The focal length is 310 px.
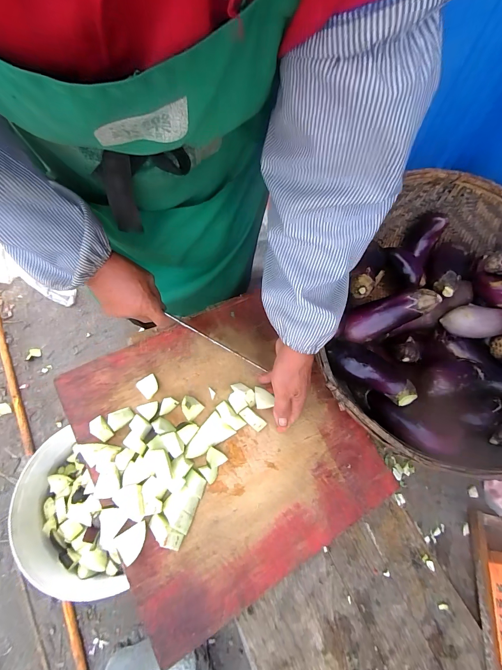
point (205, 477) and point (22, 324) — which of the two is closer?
point (205, 477)

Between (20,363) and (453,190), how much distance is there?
1.318 metres

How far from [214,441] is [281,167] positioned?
14.42 inches

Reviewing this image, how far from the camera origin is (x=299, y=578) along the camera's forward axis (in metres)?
0.437

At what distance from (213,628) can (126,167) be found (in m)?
0.558

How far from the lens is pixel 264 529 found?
43.0 cm

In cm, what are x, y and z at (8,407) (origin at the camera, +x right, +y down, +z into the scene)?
(-80.9, 24.1, 100.2)

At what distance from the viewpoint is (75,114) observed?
203mm

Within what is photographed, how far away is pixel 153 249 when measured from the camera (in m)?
0.478

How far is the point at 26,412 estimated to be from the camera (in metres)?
0.983

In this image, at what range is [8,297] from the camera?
1.162 meters

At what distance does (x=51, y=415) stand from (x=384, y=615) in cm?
101.0

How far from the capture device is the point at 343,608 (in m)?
0.437

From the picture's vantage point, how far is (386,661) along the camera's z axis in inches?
16.62

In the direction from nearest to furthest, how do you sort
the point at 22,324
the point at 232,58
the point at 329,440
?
1. the point at 232,58
2. the point at 329,440
3. the point at 22,324

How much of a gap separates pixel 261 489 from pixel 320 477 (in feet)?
0.309

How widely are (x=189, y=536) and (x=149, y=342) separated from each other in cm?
29.5

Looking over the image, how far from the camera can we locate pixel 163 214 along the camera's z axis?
439 mm

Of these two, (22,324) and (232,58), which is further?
(22,324)

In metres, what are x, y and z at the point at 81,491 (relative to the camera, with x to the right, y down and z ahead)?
(-0.352, 0.325, 0.622)

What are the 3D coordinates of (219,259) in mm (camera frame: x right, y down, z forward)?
(-57, -132, 546)

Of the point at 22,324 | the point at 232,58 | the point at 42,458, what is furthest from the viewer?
the point at 22,324

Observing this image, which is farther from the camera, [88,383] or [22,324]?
[22,324]
